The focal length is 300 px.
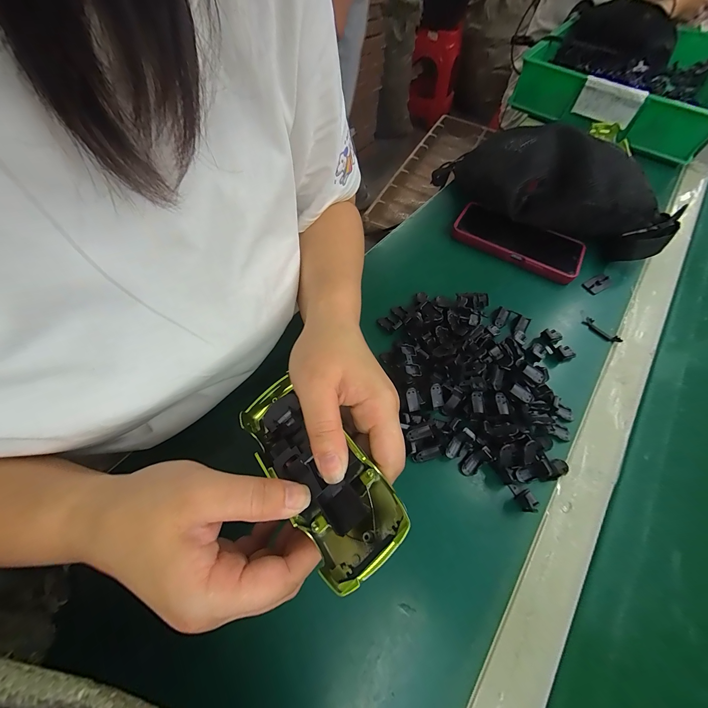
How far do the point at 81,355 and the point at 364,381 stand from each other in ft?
0.528

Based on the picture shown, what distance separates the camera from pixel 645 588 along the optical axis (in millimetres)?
234

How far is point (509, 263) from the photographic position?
1.312ft

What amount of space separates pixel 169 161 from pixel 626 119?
0.769 meters

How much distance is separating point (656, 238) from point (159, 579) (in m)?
0.559

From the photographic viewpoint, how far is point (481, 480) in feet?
0.867

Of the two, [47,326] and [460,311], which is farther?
[460,311]

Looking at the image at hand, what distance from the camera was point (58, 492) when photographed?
0.156 meters

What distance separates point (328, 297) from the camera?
0.223 m

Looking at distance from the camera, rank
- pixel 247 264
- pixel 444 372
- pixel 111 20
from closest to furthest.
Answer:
1. pixel 111 20
2. pixel 247 264
3. pixel 444 372

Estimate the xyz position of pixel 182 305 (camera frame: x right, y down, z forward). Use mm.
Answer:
(-113, -32, 199)

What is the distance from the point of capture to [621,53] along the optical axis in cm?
62.0

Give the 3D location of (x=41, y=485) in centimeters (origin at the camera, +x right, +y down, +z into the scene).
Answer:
(-17.0, 7.1, 16.4)

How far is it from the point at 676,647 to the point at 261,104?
0.452 metres

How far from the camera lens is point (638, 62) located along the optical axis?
23.77 inches

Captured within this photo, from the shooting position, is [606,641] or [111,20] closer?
[111,20]

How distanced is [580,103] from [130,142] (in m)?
0.770

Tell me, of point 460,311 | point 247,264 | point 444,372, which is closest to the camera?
point 247,264

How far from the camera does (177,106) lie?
144mm

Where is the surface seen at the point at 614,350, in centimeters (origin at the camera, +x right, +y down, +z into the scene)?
(28.7, -0.4, 33.3)

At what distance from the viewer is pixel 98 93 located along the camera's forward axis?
0.129 meters

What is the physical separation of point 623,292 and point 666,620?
0.336m

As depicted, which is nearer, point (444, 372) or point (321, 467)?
point (321, 467)
